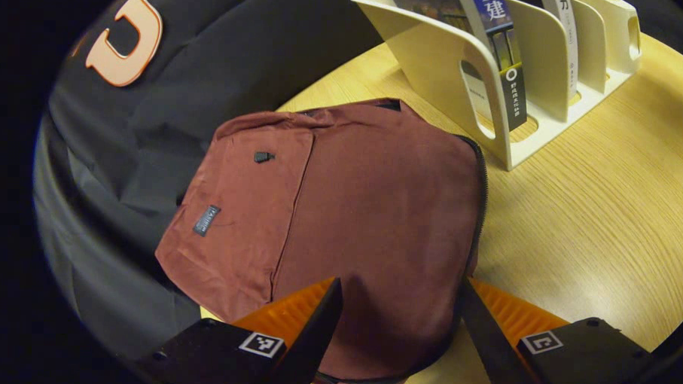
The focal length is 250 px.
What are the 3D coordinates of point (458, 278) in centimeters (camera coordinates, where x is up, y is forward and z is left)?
(-6.8, 13.7, -7.5)

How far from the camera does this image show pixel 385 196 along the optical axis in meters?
0.190

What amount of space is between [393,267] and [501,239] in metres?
0.088

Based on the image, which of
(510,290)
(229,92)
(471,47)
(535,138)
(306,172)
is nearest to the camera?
(471,47)

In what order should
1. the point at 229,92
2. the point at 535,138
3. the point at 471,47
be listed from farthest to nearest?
the point at 229,92, the point at 535,138, the point at 471,47

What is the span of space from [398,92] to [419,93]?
0.154ft

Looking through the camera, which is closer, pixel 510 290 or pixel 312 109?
pixel 510 290

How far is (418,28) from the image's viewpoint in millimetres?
144

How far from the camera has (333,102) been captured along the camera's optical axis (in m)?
0.440

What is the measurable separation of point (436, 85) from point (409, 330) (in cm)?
25.6

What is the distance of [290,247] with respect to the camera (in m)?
0.232

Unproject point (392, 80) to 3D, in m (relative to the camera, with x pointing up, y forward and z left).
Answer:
(0.221, 0.372, -0.081)

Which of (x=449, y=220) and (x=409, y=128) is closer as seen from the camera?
(x=449, y=220)

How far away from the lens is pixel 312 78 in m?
0.552

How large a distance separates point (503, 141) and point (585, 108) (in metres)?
0.140

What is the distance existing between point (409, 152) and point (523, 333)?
164 mm

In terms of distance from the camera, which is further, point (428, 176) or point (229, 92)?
point (229, 92)

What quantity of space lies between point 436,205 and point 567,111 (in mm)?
171

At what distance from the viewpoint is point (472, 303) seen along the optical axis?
0.110 meters

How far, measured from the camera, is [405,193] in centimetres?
17.9

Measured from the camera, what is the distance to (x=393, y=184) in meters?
0.188

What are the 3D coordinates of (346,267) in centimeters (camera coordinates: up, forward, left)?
(-6.8, 18.2, -0.2)

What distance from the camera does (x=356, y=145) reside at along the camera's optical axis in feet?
0.741
